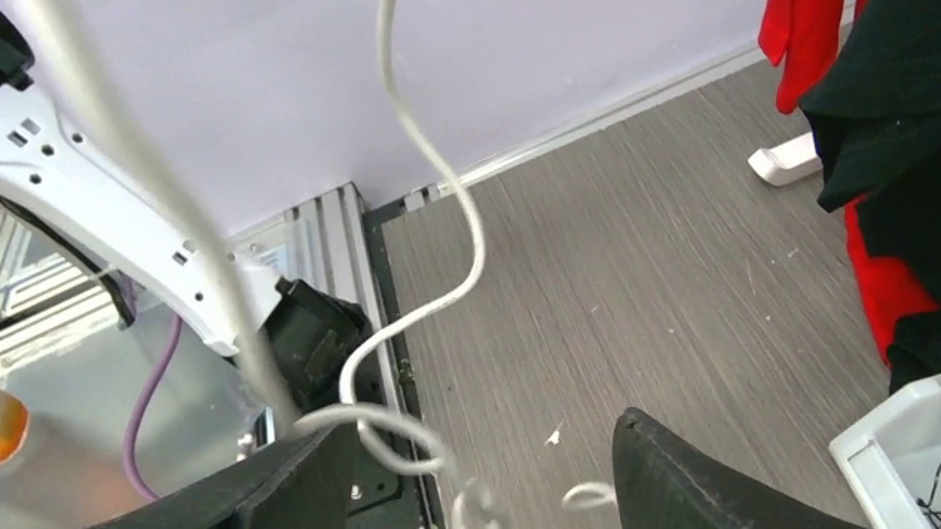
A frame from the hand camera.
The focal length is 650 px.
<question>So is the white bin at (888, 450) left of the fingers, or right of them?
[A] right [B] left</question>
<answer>A</answer>
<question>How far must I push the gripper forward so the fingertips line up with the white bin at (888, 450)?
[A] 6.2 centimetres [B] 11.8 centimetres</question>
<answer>B</answer>
